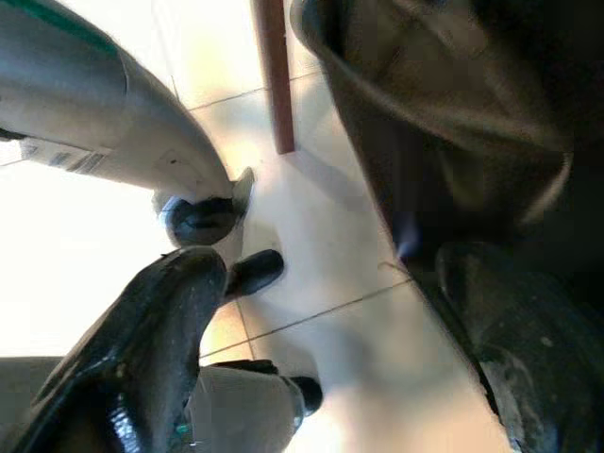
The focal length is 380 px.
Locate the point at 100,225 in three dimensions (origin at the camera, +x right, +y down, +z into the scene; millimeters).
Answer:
(-409, 7, 769)

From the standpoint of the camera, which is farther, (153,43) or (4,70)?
(153,43)

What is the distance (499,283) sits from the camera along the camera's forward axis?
77mm

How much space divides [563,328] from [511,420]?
2.4cm

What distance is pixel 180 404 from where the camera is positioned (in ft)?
0.27

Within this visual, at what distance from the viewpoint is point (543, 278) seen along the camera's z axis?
0.231 feet

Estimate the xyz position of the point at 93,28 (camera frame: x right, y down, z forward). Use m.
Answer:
(-0.125, -0.117, 0.228)

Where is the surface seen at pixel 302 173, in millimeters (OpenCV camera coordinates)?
(3, -103, 807)

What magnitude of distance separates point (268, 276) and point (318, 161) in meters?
0.29

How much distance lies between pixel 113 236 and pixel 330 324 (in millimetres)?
464

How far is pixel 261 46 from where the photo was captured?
531 mm

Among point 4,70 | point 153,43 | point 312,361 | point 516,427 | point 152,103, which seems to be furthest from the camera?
point 153,43

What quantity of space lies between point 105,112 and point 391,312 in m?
0.60

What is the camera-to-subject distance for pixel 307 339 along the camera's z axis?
67.9 cm

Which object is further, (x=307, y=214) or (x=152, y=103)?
(x=307, y=214)

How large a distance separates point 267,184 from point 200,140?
46.2 cm

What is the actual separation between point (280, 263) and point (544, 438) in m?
0.65

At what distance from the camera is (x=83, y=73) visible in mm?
214

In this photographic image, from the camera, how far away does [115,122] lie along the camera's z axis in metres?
0.24

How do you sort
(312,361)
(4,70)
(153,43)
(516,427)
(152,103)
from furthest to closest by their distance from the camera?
1. (153,43)
2. (312,361)
3. (152,103)
4. (4,70)
5. (516,427)

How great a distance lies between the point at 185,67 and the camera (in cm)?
91.4

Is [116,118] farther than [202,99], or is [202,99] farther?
[202,99]

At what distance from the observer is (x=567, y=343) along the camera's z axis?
62mm
